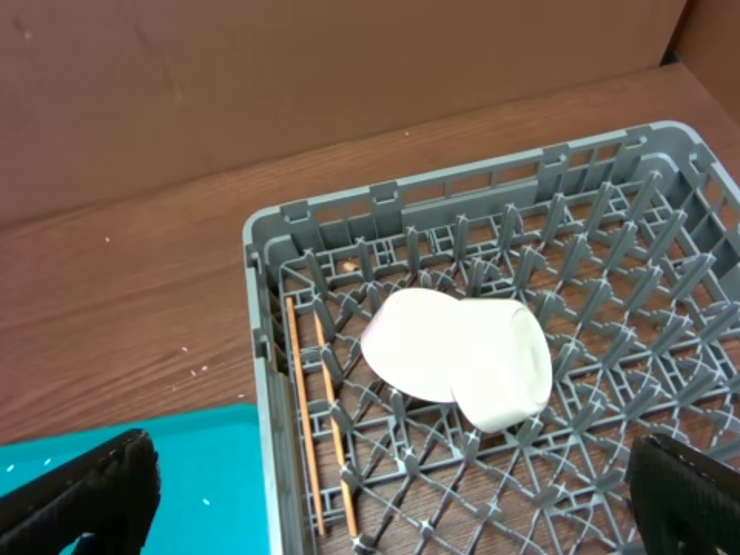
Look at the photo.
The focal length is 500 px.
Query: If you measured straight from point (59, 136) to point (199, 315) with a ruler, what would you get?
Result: 26.7 centimetres
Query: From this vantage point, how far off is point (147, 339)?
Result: 58.0 centimetres
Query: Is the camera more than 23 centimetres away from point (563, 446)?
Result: yes
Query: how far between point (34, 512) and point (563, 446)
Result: 46.4 centimetres
